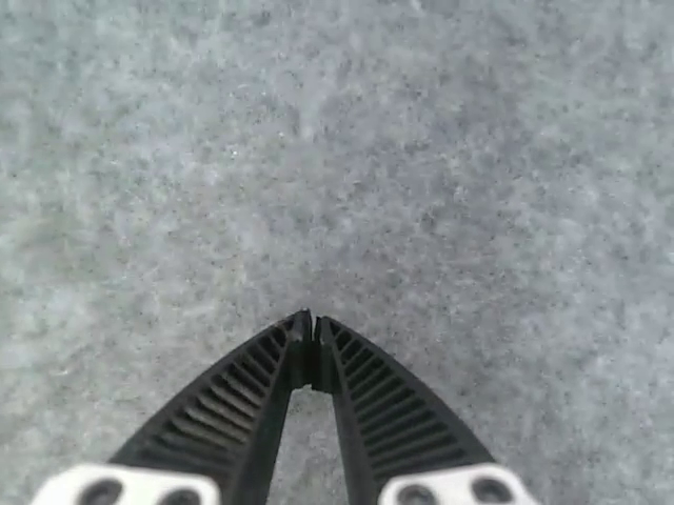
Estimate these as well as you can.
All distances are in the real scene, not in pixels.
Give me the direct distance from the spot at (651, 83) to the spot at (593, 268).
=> roughly 6.2 centimeters
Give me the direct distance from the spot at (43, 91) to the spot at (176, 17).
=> roughly 4.5 centimeters
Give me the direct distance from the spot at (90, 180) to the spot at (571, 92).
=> roughly 14.6 centimeters
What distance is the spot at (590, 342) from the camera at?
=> Somewhere near 13.9 centimeters.
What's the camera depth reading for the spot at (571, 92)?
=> Roughly 14.6 centimeters from the viewpoint.
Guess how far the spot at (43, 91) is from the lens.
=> Somewhere near 14.1 centimeters.
